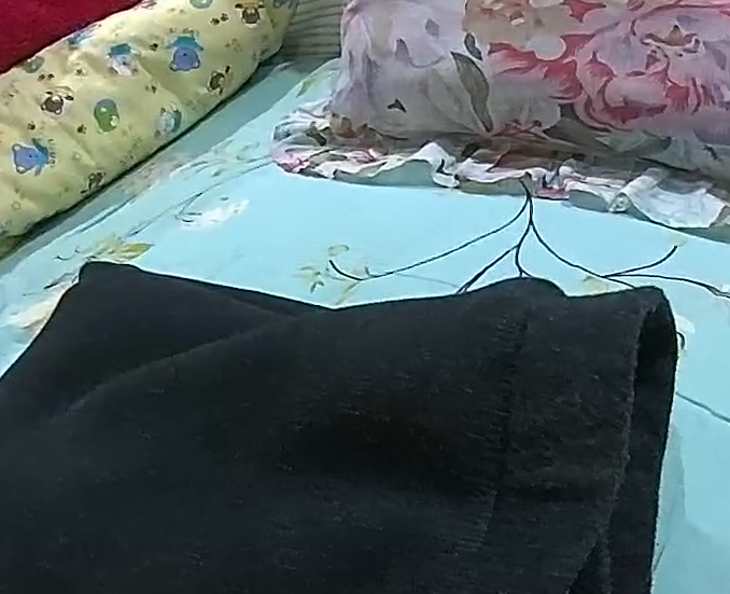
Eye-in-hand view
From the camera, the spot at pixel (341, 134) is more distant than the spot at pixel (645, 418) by 322 mm.
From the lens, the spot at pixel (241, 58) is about 602 mm away.
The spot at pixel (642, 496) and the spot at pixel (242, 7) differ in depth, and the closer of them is the spot at pixel (642, 496).
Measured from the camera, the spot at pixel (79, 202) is 561 mm away.
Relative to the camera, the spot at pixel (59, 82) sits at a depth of 521 mm.
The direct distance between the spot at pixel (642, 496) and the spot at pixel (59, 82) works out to 555 mm.
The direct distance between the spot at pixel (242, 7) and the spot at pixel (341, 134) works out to 204 mm.
